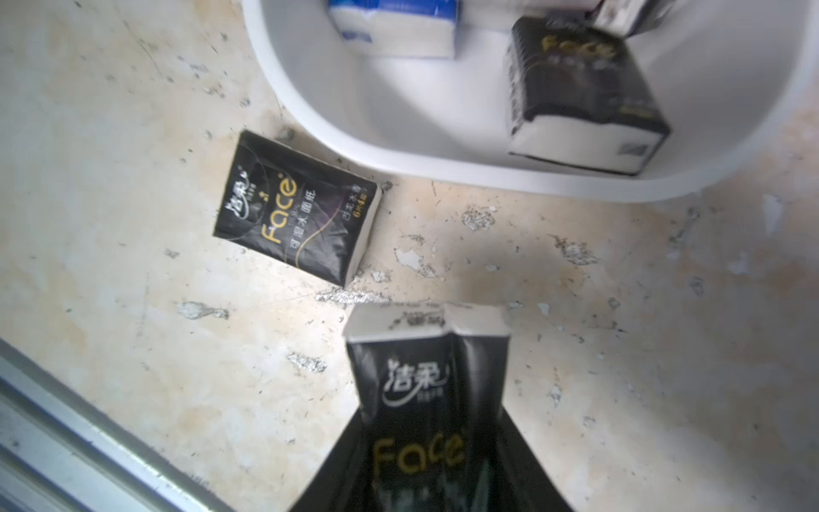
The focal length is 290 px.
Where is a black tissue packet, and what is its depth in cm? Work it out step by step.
Location: (297, 210)
Edges: (276, 258), (315, 159)
Span in pixels = sqrt((315 - 276)^2 + (258 - 159)^2) = 106 px
Real span ≈ 4.4 cm
Depth = focal length * real span / span in pixels = 290 * 4.4 / 106 = 12.0 cm
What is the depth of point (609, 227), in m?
0.146
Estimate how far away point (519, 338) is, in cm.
15.1
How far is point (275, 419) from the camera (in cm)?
15.7
